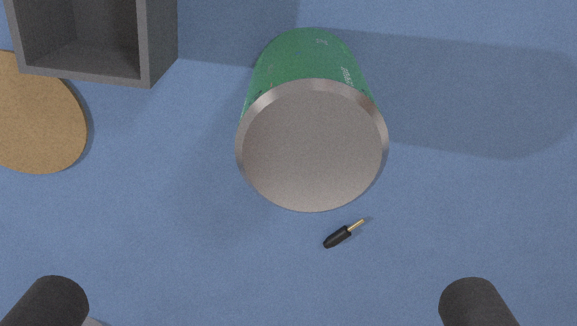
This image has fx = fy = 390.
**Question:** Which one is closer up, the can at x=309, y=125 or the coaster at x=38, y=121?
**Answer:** the can

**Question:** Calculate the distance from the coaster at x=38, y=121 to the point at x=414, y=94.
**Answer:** ~27.9 centimeters

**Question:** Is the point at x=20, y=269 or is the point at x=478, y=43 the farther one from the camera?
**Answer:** the point at x=20, y=269

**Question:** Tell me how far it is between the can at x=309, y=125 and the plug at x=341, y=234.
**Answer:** ~18.6 centimeters

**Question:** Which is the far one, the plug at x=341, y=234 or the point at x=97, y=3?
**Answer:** the plug at x=341, y=234

